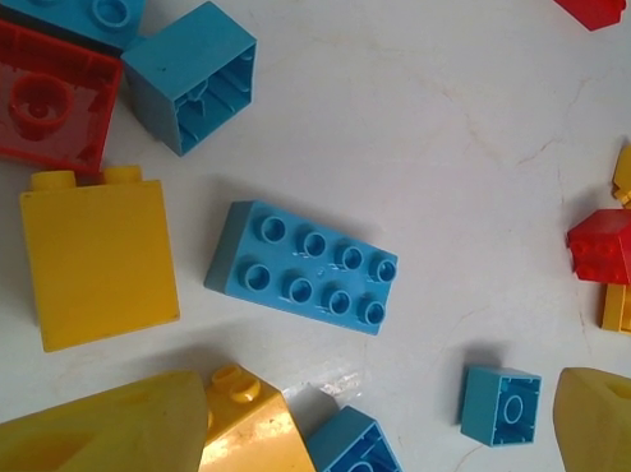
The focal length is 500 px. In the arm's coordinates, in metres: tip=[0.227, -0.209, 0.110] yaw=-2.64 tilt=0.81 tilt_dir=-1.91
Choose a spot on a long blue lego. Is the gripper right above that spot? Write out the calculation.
Long blue lego: pixel (281, 260)
Where the gripper would land: (204, 325)
Error right in the image ≈ 0.020 m
Error up in the image ≈ 0.021 m
Image right, in the arm's axes = (cos(yaw), sin(yaw)) = (cos(-2.64), sin(-2.64)) = (-0.877, -0.481)
Image up, in the arm's axes = (-sin(yaw), cos(yaw)) = (0.481, -0.877)
Move = error right · image right + error up · image up = 0.020 · (-0.877, -0.481) + 0.021 · (0.481, -0.877) = (-0.007, -0.028) m
Goal = tip + move = (0.227, -0.209) + (-0.007, -0.028) = (0.220, -0.237) m
Length of the move = √((-0.007)² + (-0.028)²) = 0.029 m
Lined up (within 0.02 m)? 0.029 ≥ 0.02, so no
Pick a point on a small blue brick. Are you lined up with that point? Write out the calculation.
Small blue brick: pixel (189, 74)
Where the gripper would land: (204, 325)
Error right in the image ≈ -0.017 m
Error up in the image ≈ 0.073 m
Image right, in the arm's axes = (cos(yaw), sin(yaw)) = (cos(-2.64), sin(-2.64)) = (-0.877, -0.481)
Image up, in the arm's axes = (-sin(yaw), cos(yaw)) = (0.481, -0.877)
Move = error right · image right + error up · image up = -0.017 · (-0.877, -0.481) + 0.073 · (0.481, -0.877) = (0.050, -0.056) m
Goal = tip + move = (0.227, -0.209) + (0.050, -0.056) = (0.277, -0.265) m
Length of the move = √(0.050² + (-0.056)²) = 0.075 m
Lined up (within 0.02 m)? 0.075 ≥ 0.02, so no
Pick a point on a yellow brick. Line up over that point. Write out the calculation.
Yellow brick: pixel (98, 253)
Where the gripper would land: (204, 325)
Error right in the image ≈ -0.037 m
Error up in the image ≈ 0.026 m
Image right, in the arm's axes = (cos(yaw), sin(yaw)) = (cos(-2.64), sin(-2.64)) = (-0.877, -0.481)
Image up, in the arm's axes = (-sin(yaw), cos(yaw)) = (0.481, -0.877)
Move = error right · image right + error up · image up = -0.037 · (-0.877, -0.481) + 0.026 · (0.481, -0.877) = (0.045, -0.005) m
Goal = tip + move = (0.227, -0.209) + (0.045, -0.005) = (0.272, -0.214) m
Length of the move = √(0.045² + (-0.005)²) = 0.045 m
Lined up already (within 0.02 m)? 0.045 ≥ 0.02, so no
